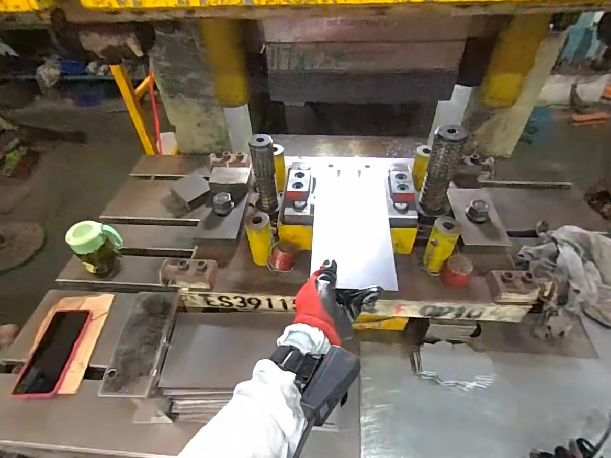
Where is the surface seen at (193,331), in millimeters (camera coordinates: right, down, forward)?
(-184, 168, 572)

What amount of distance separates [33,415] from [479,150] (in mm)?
1219

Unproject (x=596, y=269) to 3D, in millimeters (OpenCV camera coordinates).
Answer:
(583, 81, 696)

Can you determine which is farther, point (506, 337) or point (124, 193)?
point (124, 193)

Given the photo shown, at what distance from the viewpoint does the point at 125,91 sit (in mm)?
1106

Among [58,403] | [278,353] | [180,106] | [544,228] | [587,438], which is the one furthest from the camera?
[180,106]

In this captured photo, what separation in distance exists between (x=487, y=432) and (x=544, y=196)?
0.700m

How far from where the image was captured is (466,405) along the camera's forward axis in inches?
22.34

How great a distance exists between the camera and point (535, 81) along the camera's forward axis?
0.883 meters

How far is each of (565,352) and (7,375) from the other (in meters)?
0.987

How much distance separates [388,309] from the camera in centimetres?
57.9

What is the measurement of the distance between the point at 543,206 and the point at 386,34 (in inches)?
33.09

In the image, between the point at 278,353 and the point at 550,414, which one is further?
the point at 550,414

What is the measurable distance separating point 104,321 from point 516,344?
79.8 centimetres

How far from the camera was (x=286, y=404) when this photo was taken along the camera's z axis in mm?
327

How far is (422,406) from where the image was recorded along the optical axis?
1.874ft

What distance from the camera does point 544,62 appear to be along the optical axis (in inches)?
33.28

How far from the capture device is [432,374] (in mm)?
583

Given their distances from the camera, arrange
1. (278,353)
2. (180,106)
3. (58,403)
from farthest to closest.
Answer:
(180,106)
(58,403)
(278,353)

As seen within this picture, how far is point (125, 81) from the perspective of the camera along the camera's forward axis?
1.097 m

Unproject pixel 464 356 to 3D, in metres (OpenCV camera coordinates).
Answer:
(0.274, 0.219, 0.599)

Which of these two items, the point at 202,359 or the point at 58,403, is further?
the point at 58,403

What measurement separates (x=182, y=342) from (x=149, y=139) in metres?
0.939
